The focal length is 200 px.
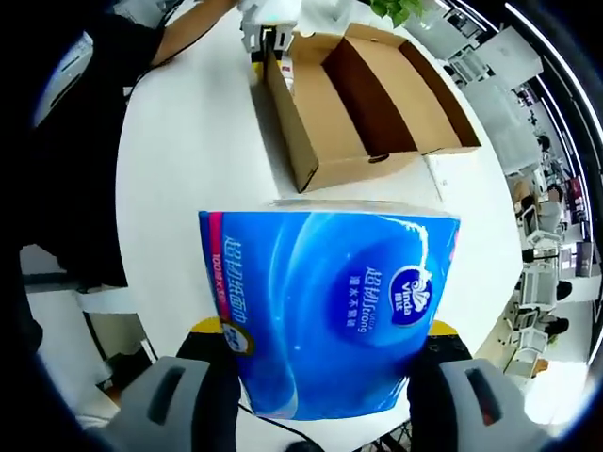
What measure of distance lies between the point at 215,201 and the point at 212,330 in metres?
0.196

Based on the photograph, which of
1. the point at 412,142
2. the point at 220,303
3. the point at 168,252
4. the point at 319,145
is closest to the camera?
the point at 220,303

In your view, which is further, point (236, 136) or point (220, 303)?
point (236, 136)

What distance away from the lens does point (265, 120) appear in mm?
271

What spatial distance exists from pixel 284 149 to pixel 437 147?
242mm

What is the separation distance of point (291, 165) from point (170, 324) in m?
0.284

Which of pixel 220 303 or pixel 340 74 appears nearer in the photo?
pixel 220 303

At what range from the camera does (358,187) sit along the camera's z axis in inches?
11.84

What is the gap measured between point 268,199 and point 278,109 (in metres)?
0.140

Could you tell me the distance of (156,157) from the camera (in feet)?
0.697

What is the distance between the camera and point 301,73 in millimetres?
307

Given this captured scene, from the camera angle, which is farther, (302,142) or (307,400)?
(302,142)

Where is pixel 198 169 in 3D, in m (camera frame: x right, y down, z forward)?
(-0.162, -0.084, 0.232)

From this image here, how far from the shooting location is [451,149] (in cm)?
24.4

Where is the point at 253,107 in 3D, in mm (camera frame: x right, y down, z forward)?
(-100, -199, 269)

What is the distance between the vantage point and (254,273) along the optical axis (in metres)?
0.056

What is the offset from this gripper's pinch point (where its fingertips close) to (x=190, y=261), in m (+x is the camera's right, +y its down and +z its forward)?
(-0.170, -0.015, 0.087)

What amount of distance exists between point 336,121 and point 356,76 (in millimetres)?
101

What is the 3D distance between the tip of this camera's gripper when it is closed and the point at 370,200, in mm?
217

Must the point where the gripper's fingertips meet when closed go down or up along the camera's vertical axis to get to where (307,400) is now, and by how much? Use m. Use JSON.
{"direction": "down", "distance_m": 0.022}

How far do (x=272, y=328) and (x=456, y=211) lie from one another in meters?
0.471

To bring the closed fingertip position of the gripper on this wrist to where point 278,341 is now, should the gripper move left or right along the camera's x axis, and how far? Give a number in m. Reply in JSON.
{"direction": "left", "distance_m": 0.024}

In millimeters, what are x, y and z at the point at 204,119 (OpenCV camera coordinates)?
(-174, -174, 242)

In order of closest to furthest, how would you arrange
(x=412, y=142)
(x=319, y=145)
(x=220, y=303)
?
(x=220, y=303) < (x=412, y=142) < (x=319, y=145)

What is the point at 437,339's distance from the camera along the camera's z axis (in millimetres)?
70

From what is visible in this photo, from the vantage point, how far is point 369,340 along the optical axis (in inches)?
2.36

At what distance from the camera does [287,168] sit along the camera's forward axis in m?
0.271
